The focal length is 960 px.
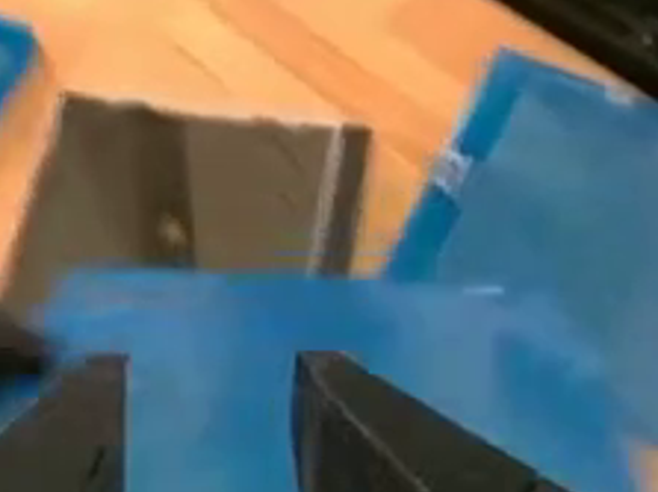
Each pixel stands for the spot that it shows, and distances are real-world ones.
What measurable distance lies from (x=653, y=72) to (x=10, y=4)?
299 millimetres

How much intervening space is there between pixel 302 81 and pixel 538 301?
14.4cm

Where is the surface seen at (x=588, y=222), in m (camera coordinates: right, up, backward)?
(0.099, 0.010, -0.414)

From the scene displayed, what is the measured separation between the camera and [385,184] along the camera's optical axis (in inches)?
16.83

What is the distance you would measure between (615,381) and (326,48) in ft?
0.627

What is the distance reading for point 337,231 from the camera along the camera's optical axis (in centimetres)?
41.0

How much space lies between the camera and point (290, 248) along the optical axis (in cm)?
40.6

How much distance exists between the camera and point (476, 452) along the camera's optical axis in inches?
3.29

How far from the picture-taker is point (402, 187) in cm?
42.7

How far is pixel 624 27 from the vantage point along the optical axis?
0.467 meters

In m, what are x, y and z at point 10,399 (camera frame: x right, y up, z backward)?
(-0.078, -0.038, -0.228)

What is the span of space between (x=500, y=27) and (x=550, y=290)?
0.137 metres

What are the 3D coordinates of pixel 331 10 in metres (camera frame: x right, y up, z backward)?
(0.000, 0.113, -0.470)

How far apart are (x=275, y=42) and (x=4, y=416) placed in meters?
0.275

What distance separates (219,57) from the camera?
0.454 m

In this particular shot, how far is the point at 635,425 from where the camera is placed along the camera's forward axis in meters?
0.385

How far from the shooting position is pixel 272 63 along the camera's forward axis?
45.4cm
